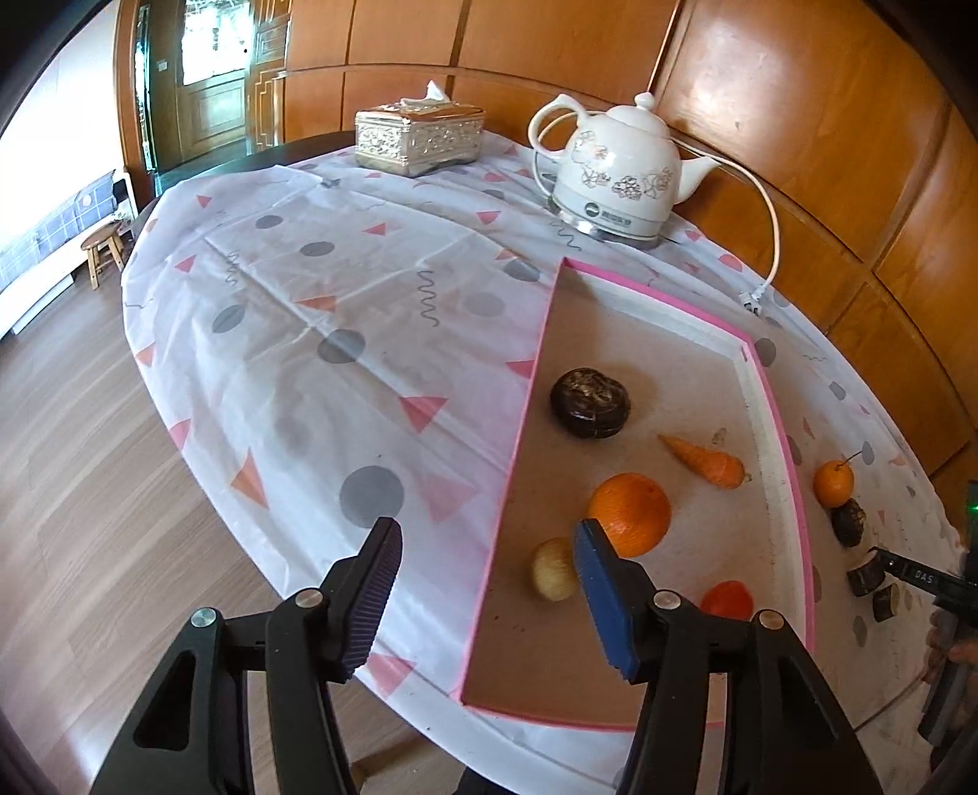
Q: How wide is the dark round fruit at (590, 403), for grasping purposes, in metres? Leave out the unit.
A: 0.045
Q: camera to the silver tissue box distance pls
Answer in metres. Leave out the unit.
A: 0.385
Q: For the dark round fruit at (590, 403) and the pale yellow fruit at (553, 569), which is farther from the camera?
A: dark round fruit
Q: I'm trying to tell which is farther from the camera, the white kettle or the carrot.
A: white kettle
